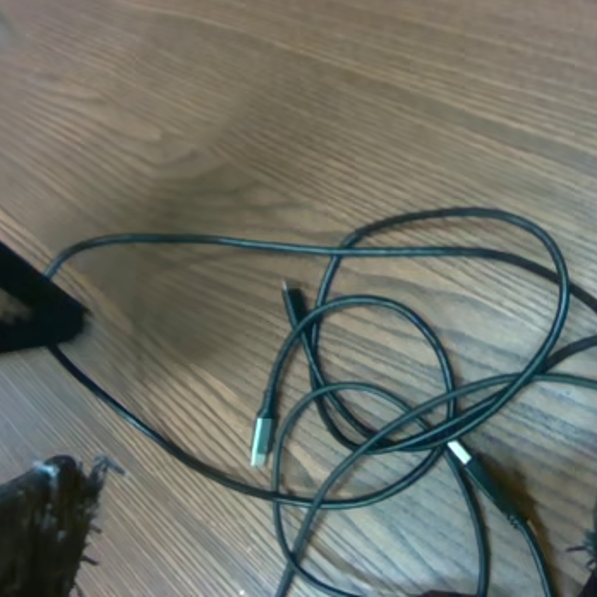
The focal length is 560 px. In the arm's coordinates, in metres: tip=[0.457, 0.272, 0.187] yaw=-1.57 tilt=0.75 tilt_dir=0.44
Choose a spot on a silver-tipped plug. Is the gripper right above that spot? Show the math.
Silver-tipped plug: at (265, 424)
Where the gripper would land: (501, 445)
Error right in the picture: about -0.131 m
Error up in the picture: about 0.009 m
Picture right, in the arm's axes = (cos(yaw), sin(yaw)) = (cos(-1.57), sin(-1.57)) = (0.001, -1.000)
Picture up, in the arm's axes = (-sin(yaw), cos(yaw)) = (1.000, 0.001)
Move = error right * picture right + error up * picture up = -0.131 * (0.001, -1.000) + 0.009 * (1.000, 0.001) = (0.009, 0.131) m
Goal = tip + move = (0.457, 0.272) + (0.009, 0.131) = (0.466, 0.403) m
Length of the move = sqrt(0.009^2 + 0.131^2) = 0.131 m
Lined up (within 0.02 m)? 0.131 >= 0.02, so no
